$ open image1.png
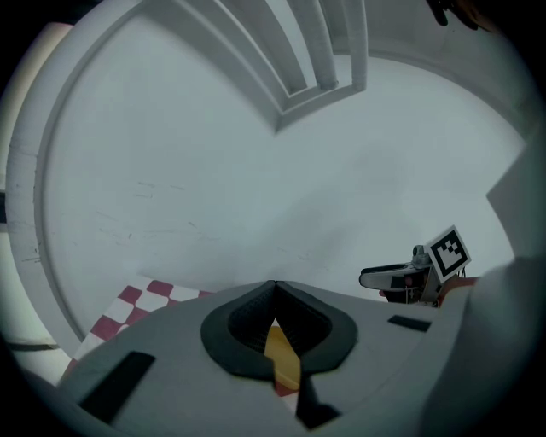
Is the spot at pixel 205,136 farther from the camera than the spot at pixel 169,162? yes
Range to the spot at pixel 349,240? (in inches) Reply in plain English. Somewhere near 22.2 inches.
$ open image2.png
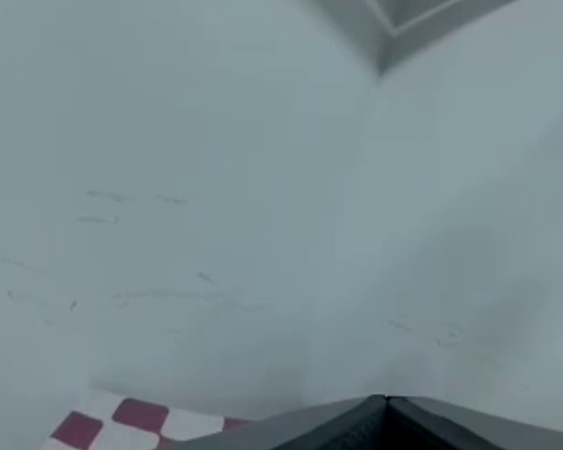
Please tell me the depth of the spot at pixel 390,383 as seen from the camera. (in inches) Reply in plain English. It's about 25.1 inches away.
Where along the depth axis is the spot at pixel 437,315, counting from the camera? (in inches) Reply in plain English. Close to 22.5 inches.
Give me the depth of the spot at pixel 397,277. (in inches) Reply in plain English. Close to 26.3 inches.
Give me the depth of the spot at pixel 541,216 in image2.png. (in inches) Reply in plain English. Its depth is about 16.7 inches.
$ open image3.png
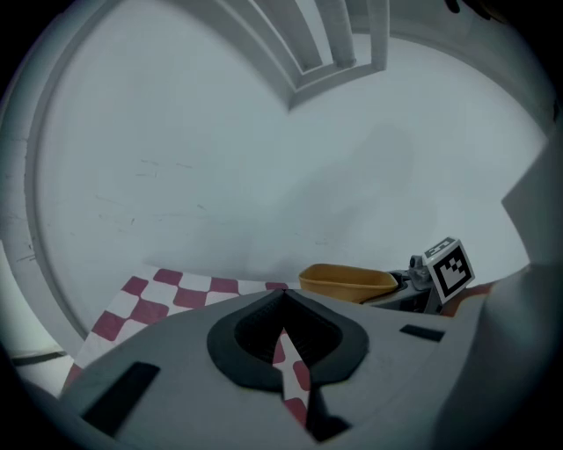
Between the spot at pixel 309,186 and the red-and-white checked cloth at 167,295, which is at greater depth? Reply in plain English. The spot at pixel 309,186 is more distant.
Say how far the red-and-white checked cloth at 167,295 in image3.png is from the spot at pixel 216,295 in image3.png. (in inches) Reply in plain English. About 5.2 inches apart.
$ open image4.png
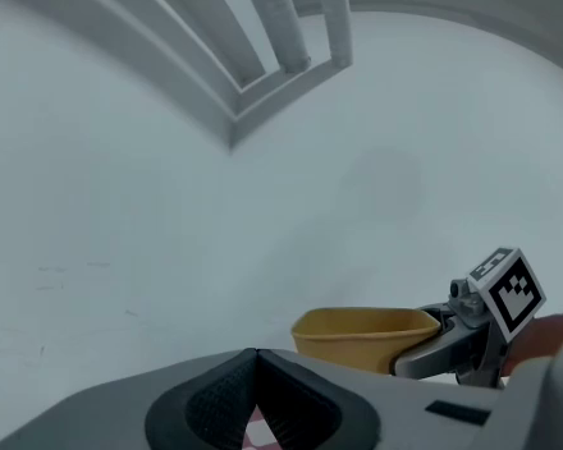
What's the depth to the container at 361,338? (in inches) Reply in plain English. Looks like 6.6 inches.
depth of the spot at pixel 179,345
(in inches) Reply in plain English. I'd say 21.6 inches.
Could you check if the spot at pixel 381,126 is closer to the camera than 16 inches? no
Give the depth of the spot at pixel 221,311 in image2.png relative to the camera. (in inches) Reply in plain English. About 24.3 inches.
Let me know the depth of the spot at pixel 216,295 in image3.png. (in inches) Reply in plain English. Approximately 12.7 inches.
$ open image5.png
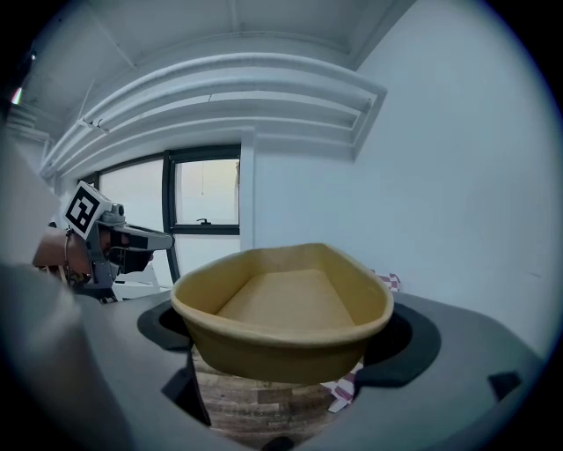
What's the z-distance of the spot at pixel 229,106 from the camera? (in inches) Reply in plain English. Estimated at 35.3 inches.
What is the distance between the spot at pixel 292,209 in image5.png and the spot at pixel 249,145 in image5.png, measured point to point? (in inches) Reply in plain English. Estimated: 25.4 inches.
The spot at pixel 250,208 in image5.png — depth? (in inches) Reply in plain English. It's 41.2 inches away.
